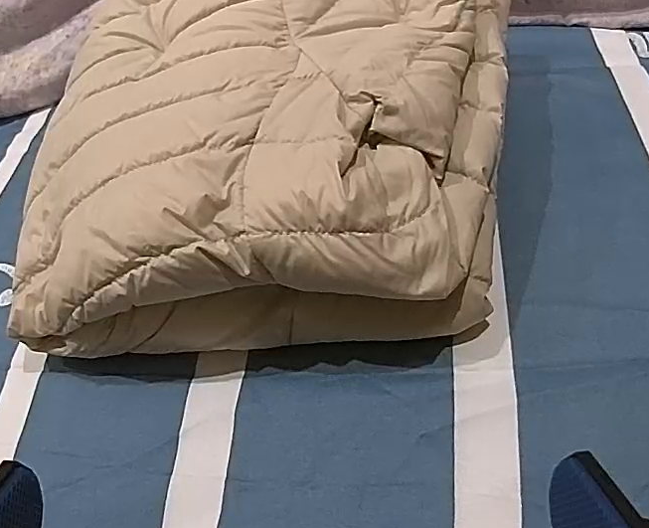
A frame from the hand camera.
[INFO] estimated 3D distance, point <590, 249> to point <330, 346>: 145 mm
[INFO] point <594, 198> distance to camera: 320 mm
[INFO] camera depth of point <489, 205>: 283 mm
